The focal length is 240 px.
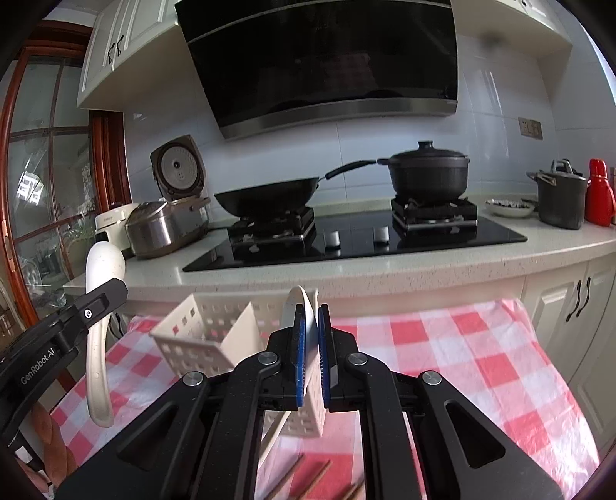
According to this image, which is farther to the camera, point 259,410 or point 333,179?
point 333,179

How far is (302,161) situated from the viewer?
89.3 cm

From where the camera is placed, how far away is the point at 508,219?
53.1 cm

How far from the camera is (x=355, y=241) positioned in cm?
51.5

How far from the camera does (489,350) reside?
25.2cm

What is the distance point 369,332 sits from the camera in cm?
36.8

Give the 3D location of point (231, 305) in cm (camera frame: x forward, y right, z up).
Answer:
(24.3, -8.4, -5.6)

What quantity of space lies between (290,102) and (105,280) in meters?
0.81

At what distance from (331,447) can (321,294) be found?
24.0 centimetres

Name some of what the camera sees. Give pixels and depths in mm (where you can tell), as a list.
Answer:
- cream perforated utensil caddy [200,339]
- red-and-white checked cloth [462,346]: 280 mm
- white spoon [310,320]

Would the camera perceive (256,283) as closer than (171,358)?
No

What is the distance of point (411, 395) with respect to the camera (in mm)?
65

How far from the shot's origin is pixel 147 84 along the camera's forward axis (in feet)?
2.67

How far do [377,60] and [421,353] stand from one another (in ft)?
2.70

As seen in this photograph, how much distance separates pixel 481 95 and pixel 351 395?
3.939 ft

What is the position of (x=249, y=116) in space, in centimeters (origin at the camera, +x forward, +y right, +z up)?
(74.5, -22.0, 50.5)

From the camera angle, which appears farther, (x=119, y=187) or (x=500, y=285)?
(x=119, y=187)

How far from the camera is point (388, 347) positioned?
0.32 metres
